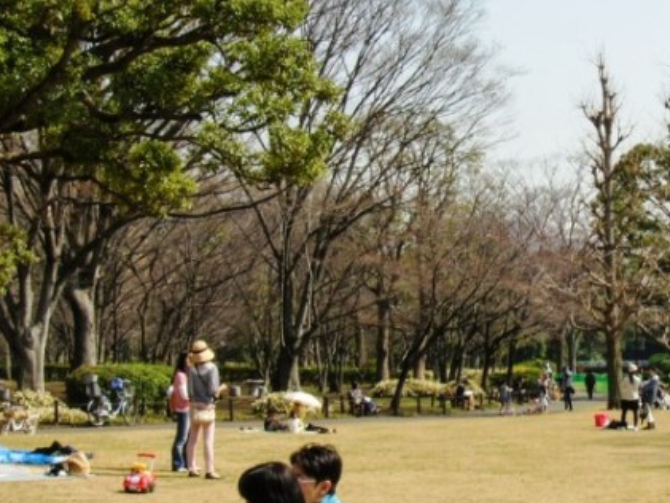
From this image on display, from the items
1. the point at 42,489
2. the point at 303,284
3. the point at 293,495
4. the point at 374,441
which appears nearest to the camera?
the point at 293,495

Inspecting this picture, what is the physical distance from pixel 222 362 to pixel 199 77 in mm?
44678

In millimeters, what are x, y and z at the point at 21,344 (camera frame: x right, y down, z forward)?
(-7382, 2191, 31003)

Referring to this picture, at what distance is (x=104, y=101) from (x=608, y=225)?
21.9m

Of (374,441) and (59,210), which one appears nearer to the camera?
(374,441)

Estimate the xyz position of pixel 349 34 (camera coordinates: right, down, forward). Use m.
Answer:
(0.36, -5.52, 33.37)

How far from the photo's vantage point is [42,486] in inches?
575

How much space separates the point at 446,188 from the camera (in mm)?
43046

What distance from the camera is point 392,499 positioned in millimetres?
13920

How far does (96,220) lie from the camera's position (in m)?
32.9

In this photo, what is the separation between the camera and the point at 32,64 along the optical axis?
16744mm

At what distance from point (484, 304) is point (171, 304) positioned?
1275cm

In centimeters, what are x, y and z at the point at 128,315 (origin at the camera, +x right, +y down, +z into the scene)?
(-892, 278, 5678)

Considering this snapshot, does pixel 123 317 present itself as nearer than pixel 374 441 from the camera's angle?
No

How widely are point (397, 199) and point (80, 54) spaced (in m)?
22.1

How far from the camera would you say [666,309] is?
43.4 metres

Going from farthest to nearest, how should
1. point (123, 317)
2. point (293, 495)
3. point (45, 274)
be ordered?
point (123, 317), point (45, 274), point (293, 495)

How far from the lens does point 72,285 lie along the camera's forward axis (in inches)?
1305

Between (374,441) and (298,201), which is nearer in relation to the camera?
(374,441)

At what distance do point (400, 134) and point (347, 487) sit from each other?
70.7ft

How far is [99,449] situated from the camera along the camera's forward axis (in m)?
20.1

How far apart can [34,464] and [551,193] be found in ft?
118

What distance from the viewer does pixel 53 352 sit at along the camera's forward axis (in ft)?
214
